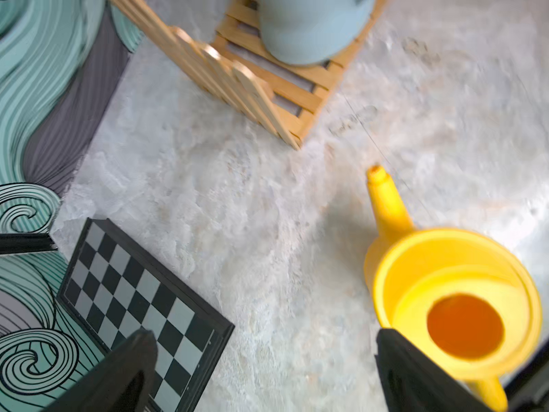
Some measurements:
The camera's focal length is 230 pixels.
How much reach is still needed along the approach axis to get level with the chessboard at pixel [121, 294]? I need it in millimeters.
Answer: 210 millimeters
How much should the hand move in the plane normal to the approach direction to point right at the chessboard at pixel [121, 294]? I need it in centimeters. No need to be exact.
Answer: left: 23 centimeters; down: 19 centimeters
